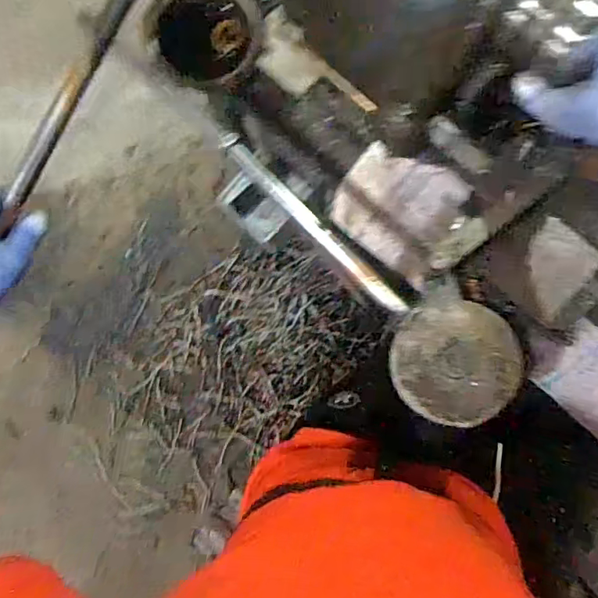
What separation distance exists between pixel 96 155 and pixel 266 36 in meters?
0.883

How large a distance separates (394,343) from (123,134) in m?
1.152

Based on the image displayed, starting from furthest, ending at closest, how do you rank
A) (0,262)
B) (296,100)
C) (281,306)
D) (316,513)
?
(281,306) > (296,100) > (316,513) > (0,262)

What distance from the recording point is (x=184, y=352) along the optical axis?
4.288 feet

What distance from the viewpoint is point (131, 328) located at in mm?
1341

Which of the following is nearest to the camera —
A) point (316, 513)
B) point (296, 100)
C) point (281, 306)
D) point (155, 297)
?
point (316, 513)

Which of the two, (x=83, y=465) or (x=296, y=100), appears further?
(x=83, y=465)

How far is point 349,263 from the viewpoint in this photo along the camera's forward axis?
45.2 centimetres

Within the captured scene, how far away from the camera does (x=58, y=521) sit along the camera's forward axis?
4.173ft

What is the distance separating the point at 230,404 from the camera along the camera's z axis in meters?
1.276

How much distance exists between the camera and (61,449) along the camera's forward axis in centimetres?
130.9

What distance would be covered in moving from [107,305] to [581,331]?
112.4cm

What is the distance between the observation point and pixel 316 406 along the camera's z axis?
123.4 cm

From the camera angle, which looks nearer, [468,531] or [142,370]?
[468,531]

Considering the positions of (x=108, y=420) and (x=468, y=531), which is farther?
(x=108, y=420)

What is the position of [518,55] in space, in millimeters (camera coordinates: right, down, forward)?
(163, -180, 403)

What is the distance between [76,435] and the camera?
1313 mm

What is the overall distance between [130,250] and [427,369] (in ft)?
3.621

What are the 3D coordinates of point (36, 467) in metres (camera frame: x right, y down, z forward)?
(-0.650, 0.418, 1.289)

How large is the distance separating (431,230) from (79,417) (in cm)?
107.6

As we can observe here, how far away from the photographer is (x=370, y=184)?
60.7 cm

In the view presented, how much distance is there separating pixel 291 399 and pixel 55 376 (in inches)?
24.56

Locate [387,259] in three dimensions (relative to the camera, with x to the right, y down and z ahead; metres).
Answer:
(0.106, -0.047, 0.639)
